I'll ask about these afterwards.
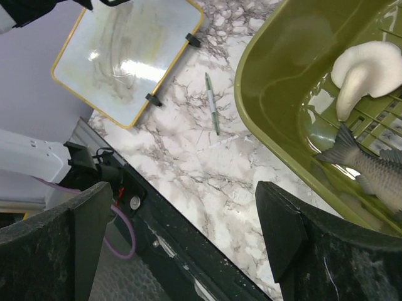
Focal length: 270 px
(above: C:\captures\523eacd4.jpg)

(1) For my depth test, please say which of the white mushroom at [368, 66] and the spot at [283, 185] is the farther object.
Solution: Farther: the spot at [283, 185]
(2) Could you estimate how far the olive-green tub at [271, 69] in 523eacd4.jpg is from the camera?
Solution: Its depth is about 31.0 cm.
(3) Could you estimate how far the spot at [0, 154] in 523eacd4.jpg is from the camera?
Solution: It's about 41.0 cm away.
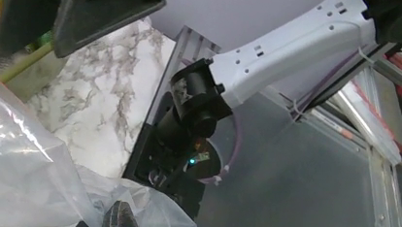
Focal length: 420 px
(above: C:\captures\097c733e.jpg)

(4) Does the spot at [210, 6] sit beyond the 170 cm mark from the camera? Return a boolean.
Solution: false
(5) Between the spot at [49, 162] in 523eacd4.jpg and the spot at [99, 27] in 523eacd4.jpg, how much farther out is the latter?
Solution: Something like 8.8 cm.
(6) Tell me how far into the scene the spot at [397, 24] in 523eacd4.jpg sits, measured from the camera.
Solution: Looks like 33.0 cm.
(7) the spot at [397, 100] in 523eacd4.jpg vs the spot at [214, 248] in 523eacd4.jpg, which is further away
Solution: The spot at [214, 248] in 523eacd4.jpg lies farther out.
